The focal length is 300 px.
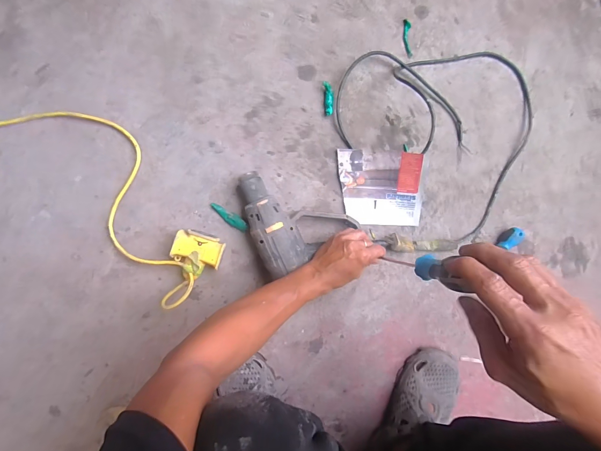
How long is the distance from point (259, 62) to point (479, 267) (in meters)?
0.492

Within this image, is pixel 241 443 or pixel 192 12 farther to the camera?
pixel 192 12

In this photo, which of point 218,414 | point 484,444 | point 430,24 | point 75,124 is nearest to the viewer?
point 218,414

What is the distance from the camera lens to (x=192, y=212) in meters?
0.540

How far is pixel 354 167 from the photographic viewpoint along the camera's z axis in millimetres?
576

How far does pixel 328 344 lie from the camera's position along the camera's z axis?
0.577 metres

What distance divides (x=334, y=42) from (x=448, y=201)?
380mm

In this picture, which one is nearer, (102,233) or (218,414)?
(218,414)

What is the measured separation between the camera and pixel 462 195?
60.6 cm

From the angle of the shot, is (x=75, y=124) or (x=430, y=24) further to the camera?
(x=430, y=24)

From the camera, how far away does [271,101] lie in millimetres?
547

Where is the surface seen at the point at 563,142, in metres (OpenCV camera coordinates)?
(0.550, -0.173, 0.625)

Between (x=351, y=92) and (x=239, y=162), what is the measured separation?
24.7 centimetres

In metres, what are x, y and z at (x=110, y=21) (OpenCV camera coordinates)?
(-0.325, -0.349, 0.513)

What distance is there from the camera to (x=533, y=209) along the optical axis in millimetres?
620

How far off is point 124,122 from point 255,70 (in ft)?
0.800

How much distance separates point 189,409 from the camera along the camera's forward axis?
24.8cm

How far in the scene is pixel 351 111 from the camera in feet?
1.847

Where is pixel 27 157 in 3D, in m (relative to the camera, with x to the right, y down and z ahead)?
(-0.456, -0.113, 0.499)

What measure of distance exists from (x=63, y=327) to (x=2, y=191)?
0.808 feet

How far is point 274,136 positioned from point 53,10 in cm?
42.2

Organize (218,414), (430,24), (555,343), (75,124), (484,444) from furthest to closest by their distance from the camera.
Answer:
(430,24) → (75,124) → (484,444) → (218,414) → (555,343)

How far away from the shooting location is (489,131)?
604mm
